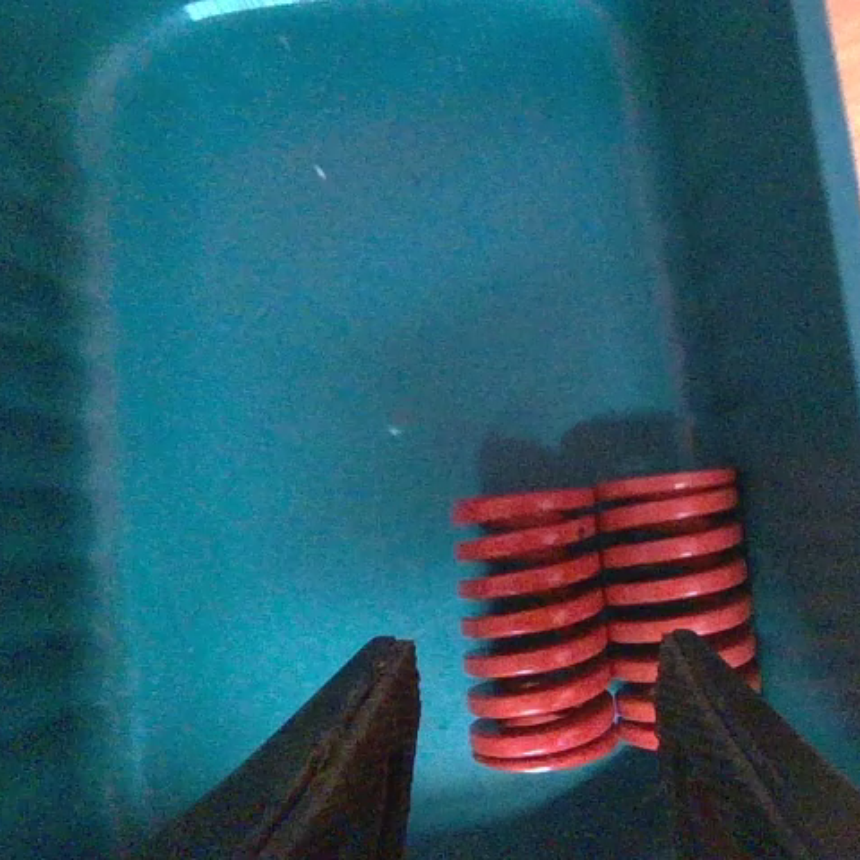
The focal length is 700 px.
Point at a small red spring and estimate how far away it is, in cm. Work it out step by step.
Pixel: (545, 706)
Endpoints: (522, 495), (546, 770)
Apparent size = √((546 − 522)² + (770 − 495)²) = 276 px
Real size ≈ 5.0 cm
Distance from the camera = focal length × real size / apparent size = 700 × 5.0 / 276 = 12.7 cm
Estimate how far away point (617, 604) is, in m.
0.137
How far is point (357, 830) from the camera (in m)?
0.071
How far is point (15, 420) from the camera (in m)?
0.139
